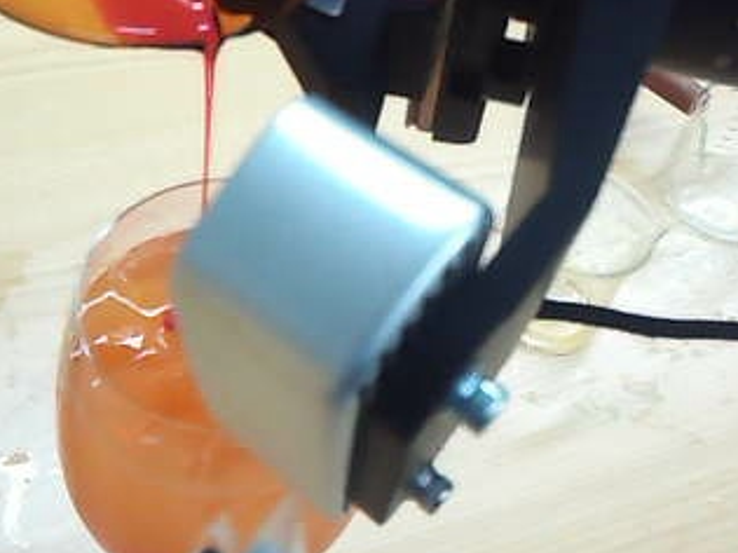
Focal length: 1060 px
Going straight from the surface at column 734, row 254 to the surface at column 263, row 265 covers 0.455 m.
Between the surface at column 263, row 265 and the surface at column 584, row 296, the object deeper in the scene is the surface at column 584, row 296.
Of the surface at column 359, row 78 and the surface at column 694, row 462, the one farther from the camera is the surface at column 694, row 462.
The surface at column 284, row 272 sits 0.097 m from the camera.
